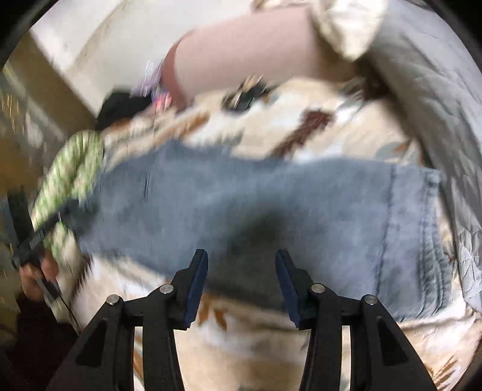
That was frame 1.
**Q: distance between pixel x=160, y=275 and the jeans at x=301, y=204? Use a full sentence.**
The real-world distance between pixel x=160, y=275 and the jeans at x=301, y=204 is approximately 19.5 centimeters.

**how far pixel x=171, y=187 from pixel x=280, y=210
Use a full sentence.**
The segment joining pixel x=171, y=187 and pixel x=280, y=210 has a length of 16.2 centimeters.

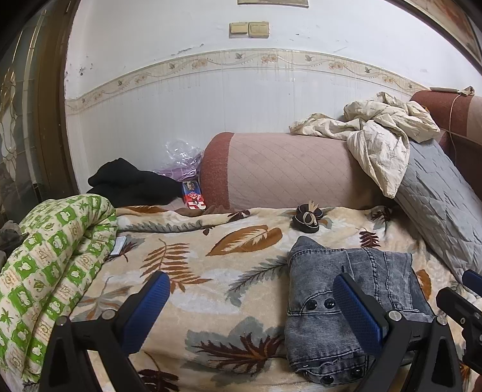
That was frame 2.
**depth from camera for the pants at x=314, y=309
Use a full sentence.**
The pants at x=314, y=309 appear at a camera distance of 20.1 centimeters.

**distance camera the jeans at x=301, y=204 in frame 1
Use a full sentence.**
Looking through the camera, the jeans at x=301, y=204 in frame 1 is about 18.8 centimeters away.

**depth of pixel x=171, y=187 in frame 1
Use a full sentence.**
The estimated depth of pixel x=171, y=187 in frame 1 from the camera is 25.9 centimeters.

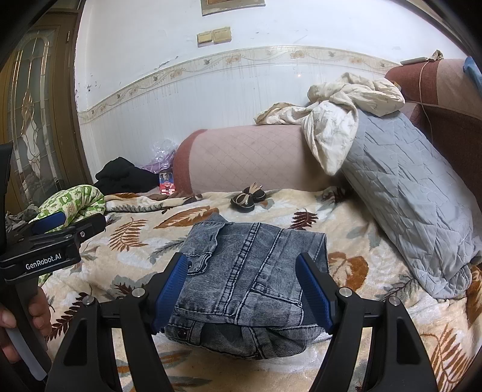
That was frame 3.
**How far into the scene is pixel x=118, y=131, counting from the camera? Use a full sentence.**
The distance between the camera and pixel x=118, y=131 comes out to 90.6 centimeters.

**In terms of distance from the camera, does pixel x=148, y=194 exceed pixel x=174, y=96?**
no

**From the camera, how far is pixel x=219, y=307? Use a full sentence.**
In camera coordinates, pixel x=219, y=307 has a depth of 17.8 centimeters.

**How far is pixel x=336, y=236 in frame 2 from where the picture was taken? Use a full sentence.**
Pixel x=336, y=236 in frame 2 sits 42.4 centimeters from the camera.

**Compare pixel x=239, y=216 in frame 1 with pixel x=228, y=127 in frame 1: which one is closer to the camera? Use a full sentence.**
Weighing pixel x=239, y=216 in frame 1 against pixel x=228, y=127 in frame 1 for camera distance, the nearer is pixel x=239, y=216 in frame 1.

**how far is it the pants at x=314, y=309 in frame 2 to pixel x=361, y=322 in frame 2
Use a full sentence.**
The real-world distance between the pants at x=314, y=309 in frame 2 and pixel x=361, y=322 in frame 2 is approximately 16.5 centimeters.

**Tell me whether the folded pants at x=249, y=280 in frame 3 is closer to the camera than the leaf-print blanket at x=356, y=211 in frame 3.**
yes

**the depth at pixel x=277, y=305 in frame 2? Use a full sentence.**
Pixel x=277, y=305 in frame 2 has a depth from the camera of 26.9 centimeters.

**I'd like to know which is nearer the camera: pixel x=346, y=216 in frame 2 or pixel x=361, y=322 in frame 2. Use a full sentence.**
Between pixel x=361, y=322 in frame 2 and pixel x=346, y=216 in frame 2, the nearer to the camera turns out to be pixel x=361, y=322 in frame 2.

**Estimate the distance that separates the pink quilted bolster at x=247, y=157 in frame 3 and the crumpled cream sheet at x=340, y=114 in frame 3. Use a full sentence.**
The 3D distance between the pink quilted bolster at x=247, y=157 in frame 3 and the crumpled cream sheet at x=340, y=114 in frame 3 comes to 32.5 centimeters.

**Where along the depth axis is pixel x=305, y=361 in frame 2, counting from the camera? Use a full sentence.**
The range from the camera to pixel x=305, y=361 in frame 2 is 14.3 centimeters.

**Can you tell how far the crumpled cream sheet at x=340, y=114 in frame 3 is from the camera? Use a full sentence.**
The crumpled cream sheet at x=340, y=114 in frame 3 sits 41.9 centimeters from the camera.

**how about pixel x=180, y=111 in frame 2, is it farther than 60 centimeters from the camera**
yes

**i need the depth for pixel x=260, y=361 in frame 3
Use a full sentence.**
Pixel x=260, y=361 in frame 3 is at a depth of 15.6 centimeters.

